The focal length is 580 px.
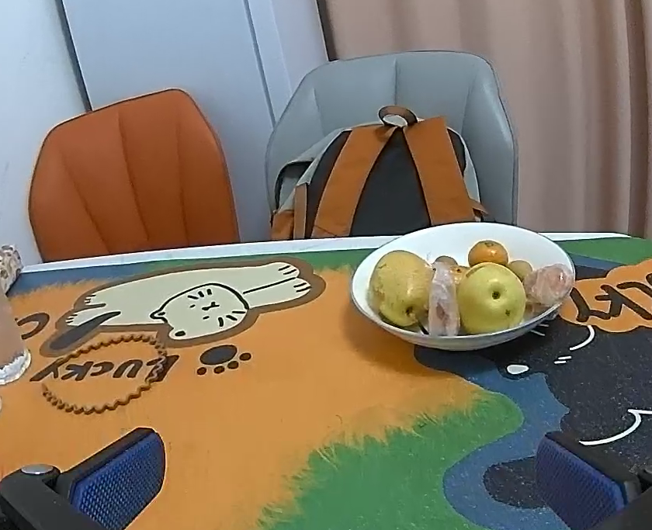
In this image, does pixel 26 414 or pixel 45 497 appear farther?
pixel 26 414

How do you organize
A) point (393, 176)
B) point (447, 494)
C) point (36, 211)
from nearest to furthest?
1. point (447, 494)
2. point (393, 176)
3. point (36, 211)

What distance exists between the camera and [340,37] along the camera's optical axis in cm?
159.8

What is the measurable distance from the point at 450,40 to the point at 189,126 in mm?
799

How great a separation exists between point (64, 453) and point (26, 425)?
7.7cm

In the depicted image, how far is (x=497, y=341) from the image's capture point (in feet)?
1.454

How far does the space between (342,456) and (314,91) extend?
32.18 inches

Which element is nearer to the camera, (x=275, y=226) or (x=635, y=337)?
(x=635, y=337)

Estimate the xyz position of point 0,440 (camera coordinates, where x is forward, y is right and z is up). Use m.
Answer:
(0.480, -0.318, -0.165)

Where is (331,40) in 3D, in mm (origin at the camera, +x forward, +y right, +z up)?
(1612, 14, 658)

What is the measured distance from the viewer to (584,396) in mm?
397

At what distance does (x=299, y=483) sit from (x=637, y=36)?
1.537 metres

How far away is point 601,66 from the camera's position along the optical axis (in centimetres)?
144.3

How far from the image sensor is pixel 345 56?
162.1 centimetres

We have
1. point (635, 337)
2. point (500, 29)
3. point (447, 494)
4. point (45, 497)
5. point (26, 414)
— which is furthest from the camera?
point (500, 29)

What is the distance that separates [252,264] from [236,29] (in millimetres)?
731

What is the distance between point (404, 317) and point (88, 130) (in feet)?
3.503

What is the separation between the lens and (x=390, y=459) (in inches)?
15.25

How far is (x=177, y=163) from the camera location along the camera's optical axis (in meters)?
1.254

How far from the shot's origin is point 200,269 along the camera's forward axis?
721mm

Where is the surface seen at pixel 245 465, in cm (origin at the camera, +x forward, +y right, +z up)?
(40.9, -6.0, -14.8)

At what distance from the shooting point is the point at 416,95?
1.008 metres

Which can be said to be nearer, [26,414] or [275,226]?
[26,414]
